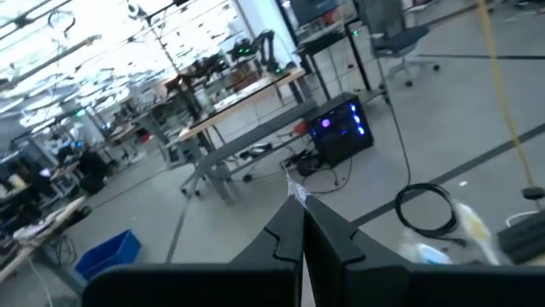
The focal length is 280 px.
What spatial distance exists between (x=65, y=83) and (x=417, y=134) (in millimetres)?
5024

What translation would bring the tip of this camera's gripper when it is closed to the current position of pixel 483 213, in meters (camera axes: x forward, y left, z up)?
(1.244, -1.024, -0.264)

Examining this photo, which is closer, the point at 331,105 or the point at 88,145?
the point at 331,105

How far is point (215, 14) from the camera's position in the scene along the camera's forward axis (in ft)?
12.232

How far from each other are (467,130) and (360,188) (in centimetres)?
86.9

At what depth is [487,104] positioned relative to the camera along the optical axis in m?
2.117

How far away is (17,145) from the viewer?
172.01 inches

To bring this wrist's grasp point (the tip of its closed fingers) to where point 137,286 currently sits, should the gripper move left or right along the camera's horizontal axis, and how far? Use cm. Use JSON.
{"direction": "left", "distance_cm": 2.8}

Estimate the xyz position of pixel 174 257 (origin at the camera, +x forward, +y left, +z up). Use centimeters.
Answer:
(238.9, 86.8, -87.4)

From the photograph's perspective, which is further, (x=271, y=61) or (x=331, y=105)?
(x=271, y=61)

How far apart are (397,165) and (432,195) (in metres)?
0.436

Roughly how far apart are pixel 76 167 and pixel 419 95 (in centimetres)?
536.9

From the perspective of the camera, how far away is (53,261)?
2.210 m

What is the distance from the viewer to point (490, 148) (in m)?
1.701

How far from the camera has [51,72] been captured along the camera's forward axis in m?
4.214

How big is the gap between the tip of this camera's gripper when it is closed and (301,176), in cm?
242.7

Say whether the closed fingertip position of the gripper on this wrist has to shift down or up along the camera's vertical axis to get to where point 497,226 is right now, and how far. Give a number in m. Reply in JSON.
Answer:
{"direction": "down", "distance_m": 0.304}

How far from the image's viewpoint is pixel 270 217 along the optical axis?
2.210 metres

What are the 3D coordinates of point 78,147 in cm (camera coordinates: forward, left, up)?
(469.7, 336.7, 14.7)

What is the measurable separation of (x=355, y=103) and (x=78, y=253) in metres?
3.721

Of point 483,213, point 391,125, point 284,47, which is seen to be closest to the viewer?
point 483,213

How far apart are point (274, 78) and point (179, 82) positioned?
3.021 feet

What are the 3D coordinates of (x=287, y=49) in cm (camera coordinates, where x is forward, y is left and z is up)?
(286.7, -13.2, 111.7)

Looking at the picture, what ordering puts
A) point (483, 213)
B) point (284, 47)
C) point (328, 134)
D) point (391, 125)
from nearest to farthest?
point (483, 213) → point (328, 134) → point (391, 125) → point (284, 47)

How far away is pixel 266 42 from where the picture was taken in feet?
8.639

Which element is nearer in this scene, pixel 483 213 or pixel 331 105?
pixel 483 213

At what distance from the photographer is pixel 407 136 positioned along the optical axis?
225.3 centimetres
